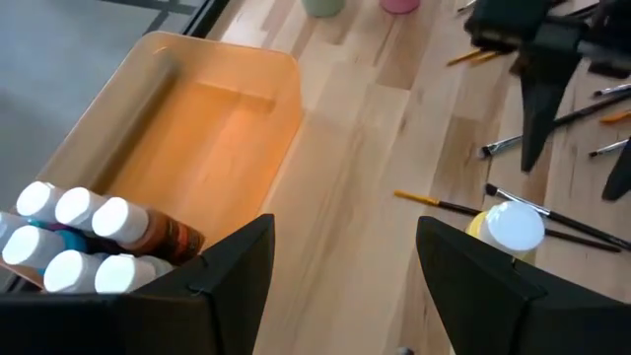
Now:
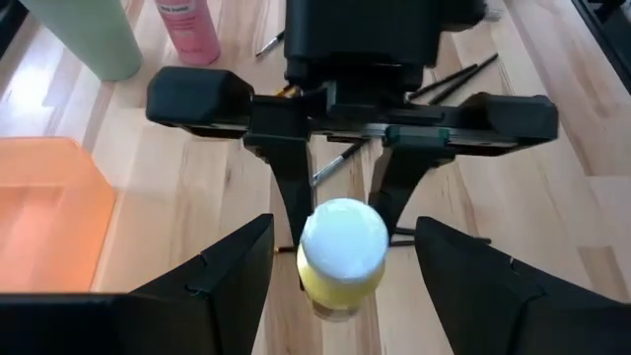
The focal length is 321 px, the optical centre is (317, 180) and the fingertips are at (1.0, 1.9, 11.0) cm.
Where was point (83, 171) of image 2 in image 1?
[292, 88]
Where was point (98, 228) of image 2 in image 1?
[286, 140]
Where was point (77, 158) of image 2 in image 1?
[292, 75]
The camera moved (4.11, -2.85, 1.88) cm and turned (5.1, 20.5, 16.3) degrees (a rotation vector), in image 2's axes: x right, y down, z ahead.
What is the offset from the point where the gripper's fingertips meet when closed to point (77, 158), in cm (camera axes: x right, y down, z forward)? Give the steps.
Same point in image 1: (292, 75)
Lens distortion: small
With the camera's turn undone = (292, 75) rotated by (-5.1, -20.5, -16.3) degrees = (143, 125)
Disparity in x = 143 - 77 = 66 px
Pixels from centre = 143 - 317 = -174 px
Depth = (focal length * move right - pixels from centre * move ahead) / disparity = (321 * 4.11 - (-174) * 1.88) / 66 = (1319.31 - (-327.12)) / 66 = 1646.43 / 66 = 24.9 cm
Right of the camera ≈ -18.9 cm
Down from the camera ≈ -1.8 cm
Offset = (right, down, depth) - fingertips = (-18.9, -1.8, 24.9) - (1.0, 1.9, 11.0) = (-19.9, -3.7, 13.9) cm
Between the fingers? no
